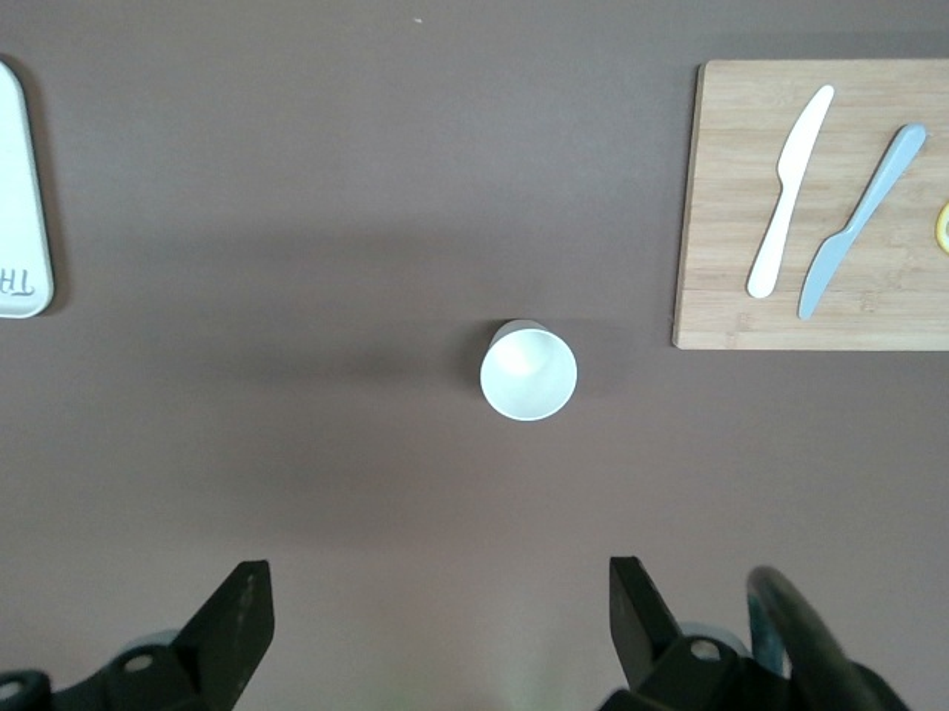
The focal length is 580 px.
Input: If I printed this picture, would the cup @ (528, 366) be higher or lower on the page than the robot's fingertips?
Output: higher
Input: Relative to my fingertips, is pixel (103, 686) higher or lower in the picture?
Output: lower
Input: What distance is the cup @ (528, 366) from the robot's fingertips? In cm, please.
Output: 36.5 centimetres
